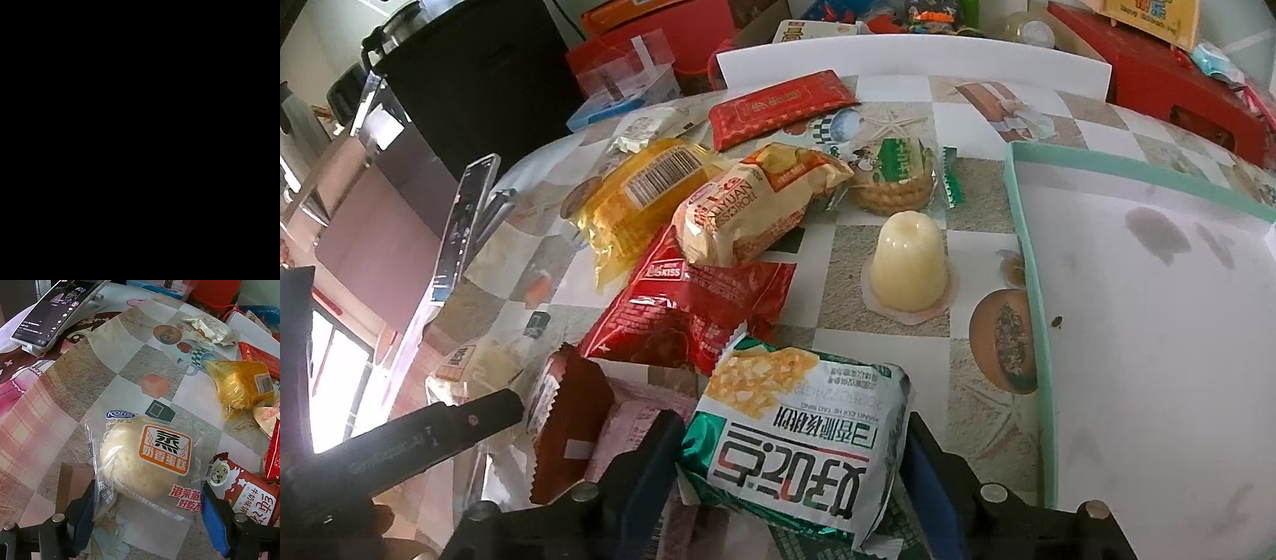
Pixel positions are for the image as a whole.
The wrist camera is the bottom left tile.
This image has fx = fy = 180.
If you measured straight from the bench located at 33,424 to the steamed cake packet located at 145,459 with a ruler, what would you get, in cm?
About 8.6 centimetres.

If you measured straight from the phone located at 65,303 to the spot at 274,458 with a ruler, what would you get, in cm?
About 29.0 centimetres.

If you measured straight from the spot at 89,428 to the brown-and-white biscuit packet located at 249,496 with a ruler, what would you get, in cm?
About 13.6 centimetres.

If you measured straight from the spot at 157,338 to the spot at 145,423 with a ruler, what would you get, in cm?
About 16.0 centimetres.

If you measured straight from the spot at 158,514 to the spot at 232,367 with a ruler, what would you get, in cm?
About 15.6 centimetres.

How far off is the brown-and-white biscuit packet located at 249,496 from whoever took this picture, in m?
About 0.102 metres.

